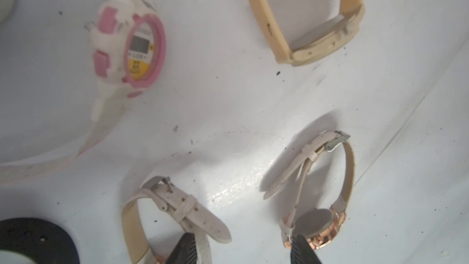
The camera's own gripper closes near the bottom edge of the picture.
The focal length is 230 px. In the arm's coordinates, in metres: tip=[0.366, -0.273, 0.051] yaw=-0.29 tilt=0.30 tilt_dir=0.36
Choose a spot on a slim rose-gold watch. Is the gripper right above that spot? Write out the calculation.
Slim rose-gold watch: at (315, 227)
Spot straight below the gripper: (236, 197)
Gap right in the picture ≈ 0.041 m
Gap up in the picture ≈ -0.013 m
Picture right, in the arm's axes = (cos(yaw), sin(yaw)) = (cos(-0.29), sin(-0.29)) = (0.958, -0.286)
Picture up, in the arm's axes = (-sin(yaw), cos(yaw)) = (0.286, 0.958)
Move = gap right × picture right + gap up × picture up = 0.041 × (0.958, -0.286) + (-0.013) × (0.286, 0.958) = (0.036, -0.024) m
New position = tip + move = (0.366, -0.273) + (0.036, -0.024) = (0.402, -0.297) m
Distance to move = √(0.036² + (-0.024)²) = 0.043 m
Lined up (within 0.02 m)? 0.043 ≥ 0.02, so no
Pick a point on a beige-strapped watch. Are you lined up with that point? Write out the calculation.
Beige-strapped watch: at (326, 37)
Spot straight below the gripper: (236, 197)
Gap right in the picture ≈ 0.029 m
Gap up in the picture ≈ 0.080 m
Picture right, in the arm's axes = (cos(yaw), sin(yaw)) = (cos(-0.29), sin(-0.29)) = (0.958, -0.286)
Picture up, in the arm's axes = (-sin(yaw), cos(yaw)) = (0.286, 0.958)
Move = gap right × picture right + gap up × picture up = 0.029 × (0.958, -0.286) + 0.080 × (0.286, 0.958) = (0.051, 0.068) m
New position = tip + move = (0.366, -0.273) + (0.051, 0.068) = (0.417, -0.205) m
Distance to move = √(0.051² + 0.068²) = 0.085 m
Lined up (within 0.02 m)? 0.085 ≥ 0.02, so no
